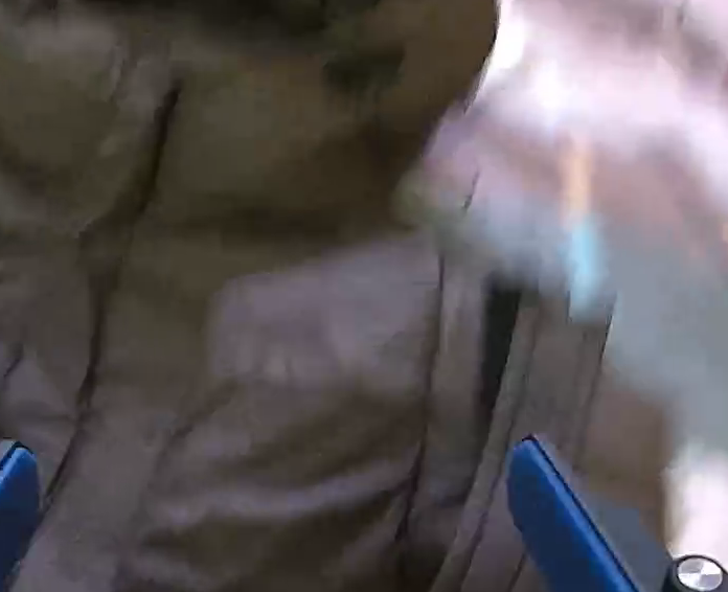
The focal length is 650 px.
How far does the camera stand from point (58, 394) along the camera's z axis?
0.349 m

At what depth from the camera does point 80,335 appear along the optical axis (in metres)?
0.364

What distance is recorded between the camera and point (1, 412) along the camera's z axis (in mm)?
337

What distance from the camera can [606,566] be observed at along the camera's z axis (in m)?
0.091

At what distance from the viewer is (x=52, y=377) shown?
352mm

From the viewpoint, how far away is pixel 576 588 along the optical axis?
0.323 ft

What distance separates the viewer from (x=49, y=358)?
35.6 centimetres
